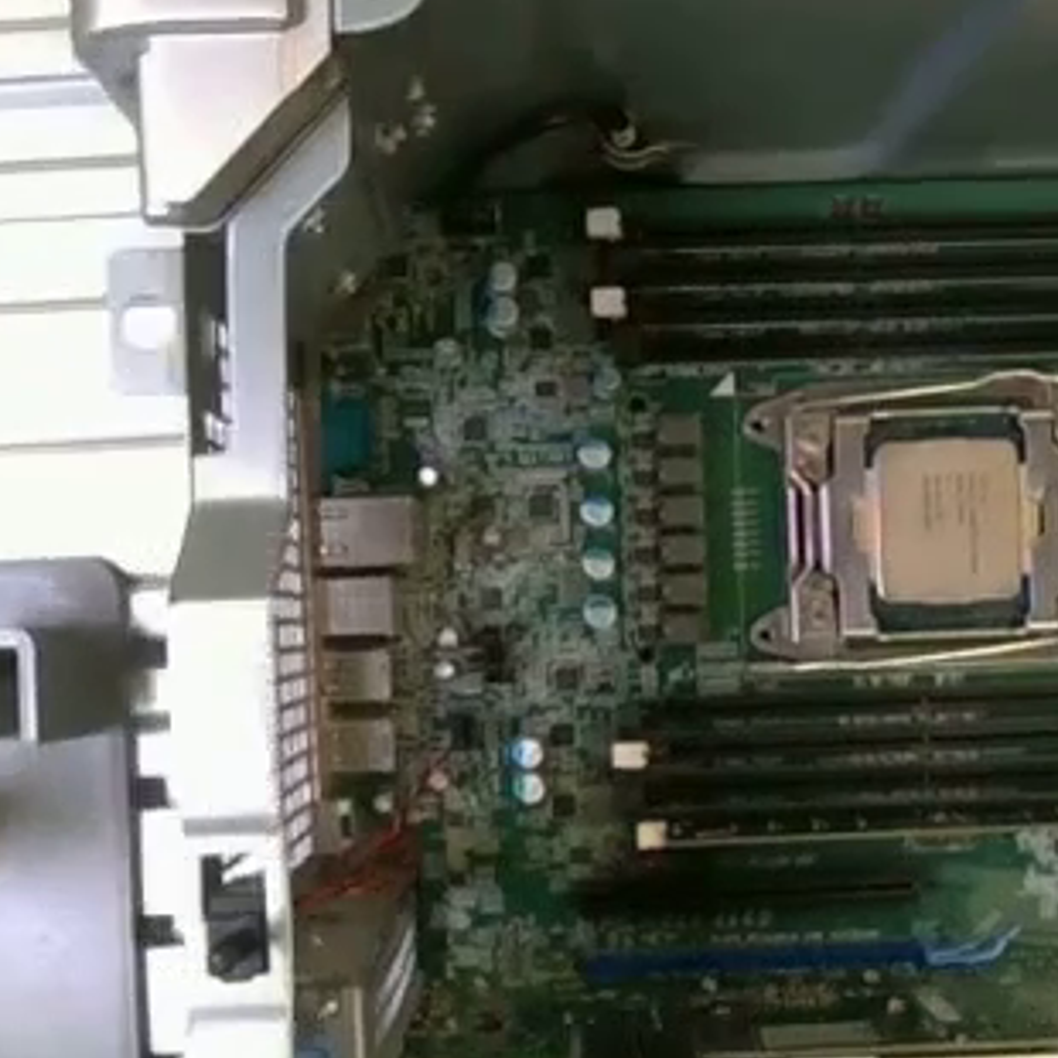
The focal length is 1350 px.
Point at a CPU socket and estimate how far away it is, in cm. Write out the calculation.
Position in the image: (936, 496)
Opposite edges: (933, 382), (943, 668)
Apparent span = √((943 − 933)² + (668 − 382)²) = 286 px
Physical span ≈ 7.6 cm
Depth = focal length × physical span ÷ apparent span = 1350 × 7.6 ÷ 286 = 35.9 cm
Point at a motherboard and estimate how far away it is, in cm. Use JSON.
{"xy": [892, 626], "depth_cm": 35.4}
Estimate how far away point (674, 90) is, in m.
0.299
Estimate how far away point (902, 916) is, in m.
0.359
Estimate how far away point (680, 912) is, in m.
0.357
